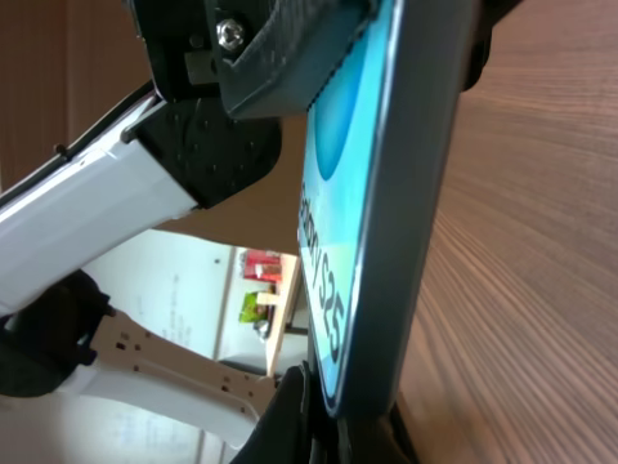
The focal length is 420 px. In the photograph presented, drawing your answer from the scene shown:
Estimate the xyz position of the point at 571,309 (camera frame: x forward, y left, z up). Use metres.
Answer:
(0.265, -0.171, -0.051)

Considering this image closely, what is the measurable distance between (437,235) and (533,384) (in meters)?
0.207

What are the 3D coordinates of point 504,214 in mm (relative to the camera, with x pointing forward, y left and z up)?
(351, -167, 15)

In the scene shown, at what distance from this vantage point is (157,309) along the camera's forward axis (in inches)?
95.50

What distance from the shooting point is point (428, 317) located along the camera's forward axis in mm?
453

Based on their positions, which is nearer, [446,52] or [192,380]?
[446,52]

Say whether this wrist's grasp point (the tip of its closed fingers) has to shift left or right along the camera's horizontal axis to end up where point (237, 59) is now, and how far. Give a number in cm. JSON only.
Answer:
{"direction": "left", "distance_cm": 1.8}

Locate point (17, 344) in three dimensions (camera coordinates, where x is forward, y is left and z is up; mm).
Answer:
(294, 202, -78)

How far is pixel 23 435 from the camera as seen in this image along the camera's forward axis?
8.633ft

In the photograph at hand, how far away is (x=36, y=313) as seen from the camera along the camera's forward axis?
31.0cm

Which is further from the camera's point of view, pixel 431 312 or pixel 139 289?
pixel 139 289

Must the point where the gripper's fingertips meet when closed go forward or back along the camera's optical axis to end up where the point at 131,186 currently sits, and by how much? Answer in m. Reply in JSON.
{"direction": "forward", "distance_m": 0.130}

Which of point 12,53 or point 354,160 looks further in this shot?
point 12,53

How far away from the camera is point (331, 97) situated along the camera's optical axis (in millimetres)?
63

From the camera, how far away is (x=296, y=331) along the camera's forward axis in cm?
233.4

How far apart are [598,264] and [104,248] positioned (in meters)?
0.303

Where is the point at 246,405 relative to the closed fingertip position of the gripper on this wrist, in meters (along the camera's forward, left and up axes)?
(0.310, 0.063, -0.133)

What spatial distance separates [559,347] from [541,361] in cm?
1.9

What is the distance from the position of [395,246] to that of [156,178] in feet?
0.646

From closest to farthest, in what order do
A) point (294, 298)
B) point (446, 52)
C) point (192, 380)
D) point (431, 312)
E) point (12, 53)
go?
1. point (446, 52)
2. point (192, 380)
3. point (431, 312)
4. point (12, 53)
5. point (294, 298)

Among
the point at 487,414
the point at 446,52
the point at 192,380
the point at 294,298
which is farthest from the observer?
the point at 294,298

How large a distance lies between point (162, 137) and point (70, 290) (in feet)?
0.671

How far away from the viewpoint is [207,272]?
2.379 meters

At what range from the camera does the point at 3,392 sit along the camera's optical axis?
31.2 centimetres

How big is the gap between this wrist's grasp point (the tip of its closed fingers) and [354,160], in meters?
0.063

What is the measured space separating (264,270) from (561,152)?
6.704 ft

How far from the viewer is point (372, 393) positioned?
58mm
